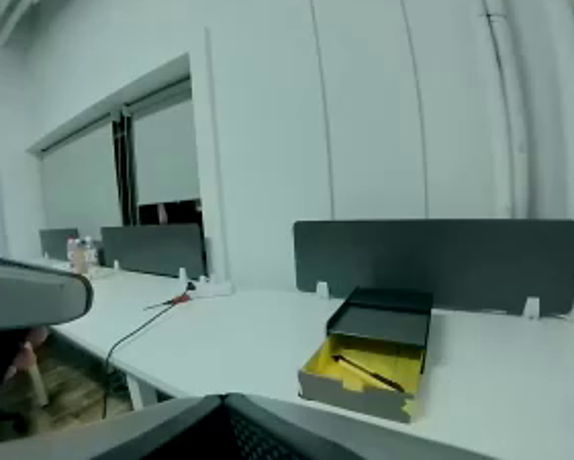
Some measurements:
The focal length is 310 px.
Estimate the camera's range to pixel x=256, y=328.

75.3 centimetres

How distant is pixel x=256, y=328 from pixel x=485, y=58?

97.1 centimetres

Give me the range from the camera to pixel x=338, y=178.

100.1 centimetres

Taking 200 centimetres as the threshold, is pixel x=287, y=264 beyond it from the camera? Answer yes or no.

no

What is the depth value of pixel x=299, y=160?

104.1 centimetres

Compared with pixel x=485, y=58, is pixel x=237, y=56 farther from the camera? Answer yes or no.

yes

